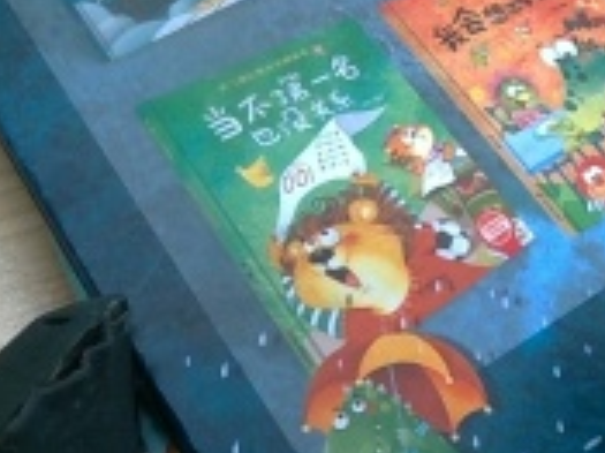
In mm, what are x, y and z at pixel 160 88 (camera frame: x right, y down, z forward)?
(-20, -19, 108)

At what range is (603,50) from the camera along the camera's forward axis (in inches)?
4.83

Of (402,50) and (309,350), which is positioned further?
(402,50)

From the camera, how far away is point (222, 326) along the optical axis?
0.091 meters

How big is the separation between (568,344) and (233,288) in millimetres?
43

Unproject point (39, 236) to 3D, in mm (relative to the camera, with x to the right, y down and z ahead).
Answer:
(-43, 2, 125)

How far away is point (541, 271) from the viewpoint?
99 mm

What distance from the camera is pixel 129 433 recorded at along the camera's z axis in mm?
86

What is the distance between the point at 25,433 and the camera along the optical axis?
62 mm

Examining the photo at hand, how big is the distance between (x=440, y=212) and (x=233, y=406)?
3.8cm

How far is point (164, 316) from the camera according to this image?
0.091 metres

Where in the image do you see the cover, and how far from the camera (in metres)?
[568, 229], 0.102 metres

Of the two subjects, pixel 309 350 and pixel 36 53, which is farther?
pixel 36 53

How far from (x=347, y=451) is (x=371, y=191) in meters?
0.035

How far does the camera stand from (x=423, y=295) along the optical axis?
0.094 metres

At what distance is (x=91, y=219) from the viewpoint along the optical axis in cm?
9.7

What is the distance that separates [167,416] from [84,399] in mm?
16
